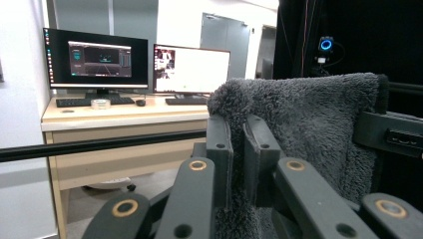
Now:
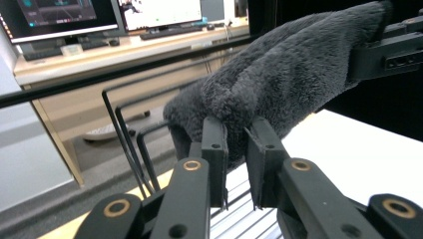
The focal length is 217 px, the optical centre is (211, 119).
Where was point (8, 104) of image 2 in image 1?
[25, 156]
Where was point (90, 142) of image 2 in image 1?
[87, 189]
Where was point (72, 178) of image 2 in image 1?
[56, 232]
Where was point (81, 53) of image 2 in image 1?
[108, 108]
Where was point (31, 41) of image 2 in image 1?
[67, 87]
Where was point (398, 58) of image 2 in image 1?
moved
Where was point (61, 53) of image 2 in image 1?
[90, 104]
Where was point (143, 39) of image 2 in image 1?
[167, 103]
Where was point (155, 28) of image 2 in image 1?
[180, 93]
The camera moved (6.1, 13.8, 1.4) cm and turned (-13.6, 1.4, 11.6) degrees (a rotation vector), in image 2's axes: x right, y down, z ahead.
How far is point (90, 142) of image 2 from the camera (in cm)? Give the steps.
In image 1: (87, 189)
Lens distortion: small
Corrected for the turn = (87, 189) rotated by (13.6, -1.4, -11.6) degrees = (98, 159)
Shift in y = 159 − 142 = 17 px
Pixels from centre = 159 − 119 = 40 px
Depth = (focal length × move down − pixels from centre × move ahead) ÷ shift = (217 × 13.8 − 40 × 1.4) ÷ 17 = (2994.6 − 56) ÷ 17 = 2938.6 ÷ 17 = 172.9 cm
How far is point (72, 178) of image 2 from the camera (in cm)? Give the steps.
In image 1: (56, 232)
Lens distortion: small
Corrected for the turn = (56, 232) rotated by (13.6, -1.4, -11.6) degrees = (83, 200)
Shift in y = 200 − 178 = 22 px
Pixels from centre = 200 − 119 = 81 px
Depth = (focal length × move down − pixels from centre × move ahead) ÷ shift = (217 × 13.8 − 81 × 1.4) ÷ 22 = (2994.6 − 113.4) ÷ 22 = 2881.2 ÷ 22 = 131.0 cm
